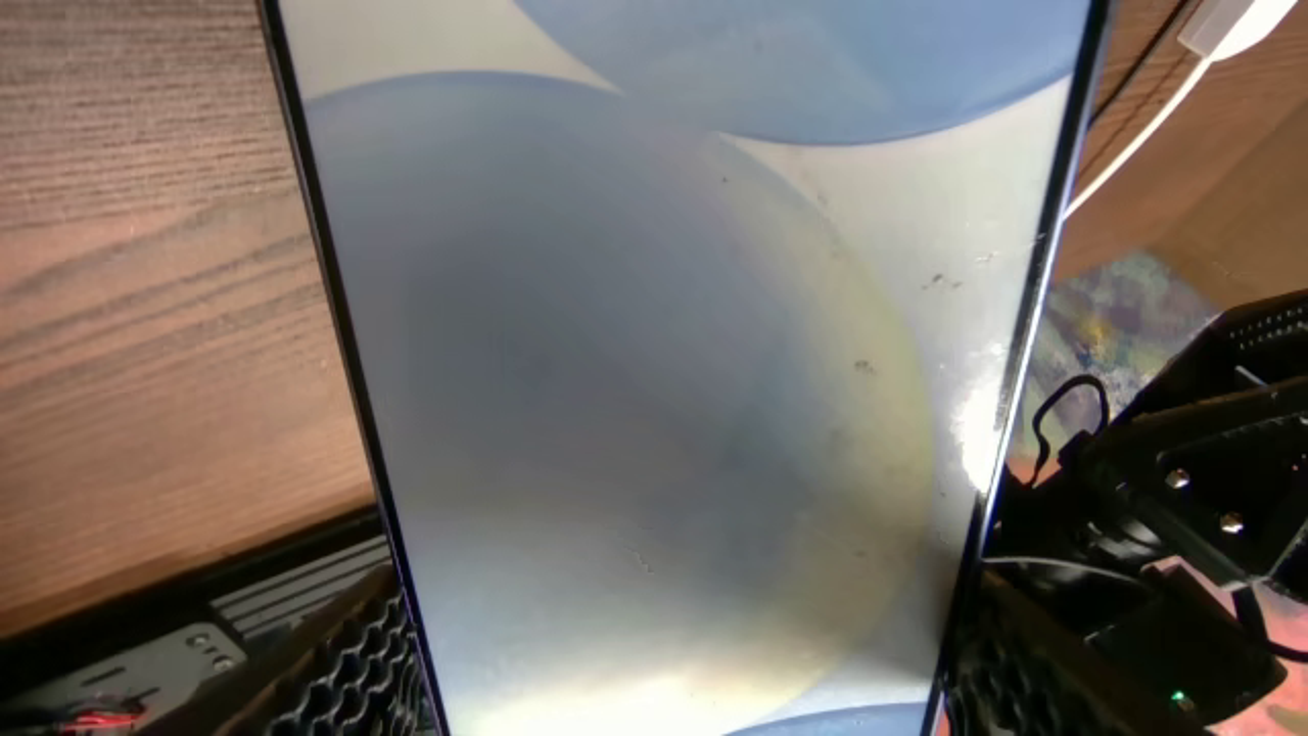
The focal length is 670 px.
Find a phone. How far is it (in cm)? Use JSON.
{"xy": [683, 211], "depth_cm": 6.6}
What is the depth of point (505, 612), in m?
0.091
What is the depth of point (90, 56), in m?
0.145
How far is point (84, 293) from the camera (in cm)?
18.6
